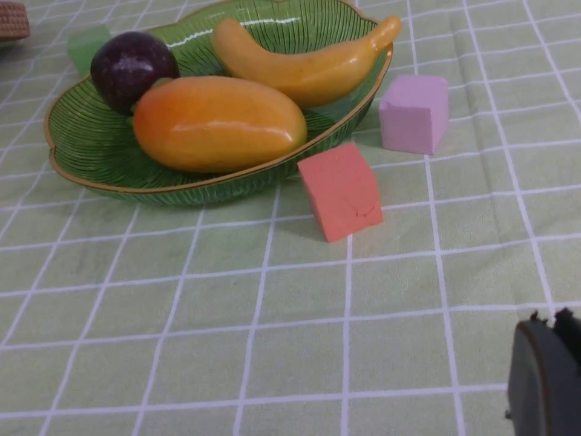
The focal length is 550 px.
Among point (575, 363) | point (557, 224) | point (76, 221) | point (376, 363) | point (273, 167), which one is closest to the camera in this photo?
point (575, 363)

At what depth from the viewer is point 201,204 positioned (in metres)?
0.364

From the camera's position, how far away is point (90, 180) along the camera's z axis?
1.231ft

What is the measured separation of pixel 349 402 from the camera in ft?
0.775

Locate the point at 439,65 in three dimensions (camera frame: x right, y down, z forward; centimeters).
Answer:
(11.4, -11.8, 41.8)

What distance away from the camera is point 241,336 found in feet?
0.911

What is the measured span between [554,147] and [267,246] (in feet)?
0.597

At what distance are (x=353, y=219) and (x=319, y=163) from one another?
0.119ft

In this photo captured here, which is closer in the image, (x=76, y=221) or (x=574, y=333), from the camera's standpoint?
(x=574, y=333)

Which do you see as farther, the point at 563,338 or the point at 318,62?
the point at 318,62

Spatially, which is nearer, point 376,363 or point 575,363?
point 575,363

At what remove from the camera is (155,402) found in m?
0.263

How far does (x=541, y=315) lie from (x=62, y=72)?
51.2 centimetres

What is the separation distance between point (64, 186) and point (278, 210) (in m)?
0.177

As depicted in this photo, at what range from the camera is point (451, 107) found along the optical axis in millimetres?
375

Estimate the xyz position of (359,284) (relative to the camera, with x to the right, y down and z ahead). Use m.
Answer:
(0.036, 0.035, 0.283)

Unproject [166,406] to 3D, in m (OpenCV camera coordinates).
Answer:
(-0.057, 0.088, 0.260)

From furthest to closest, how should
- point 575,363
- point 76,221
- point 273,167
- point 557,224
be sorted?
1. point 76,221
2. point 273,167
3. point 557,224
4. point 575,363

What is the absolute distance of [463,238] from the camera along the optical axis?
0.941 ft

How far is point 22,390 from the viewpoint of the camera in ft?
0.948

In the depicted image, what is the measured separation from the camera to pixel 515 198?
0.299 metres

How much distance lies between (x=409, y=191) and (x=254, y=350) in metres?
0.132

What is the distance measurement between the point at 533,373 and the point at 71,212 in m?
0.361
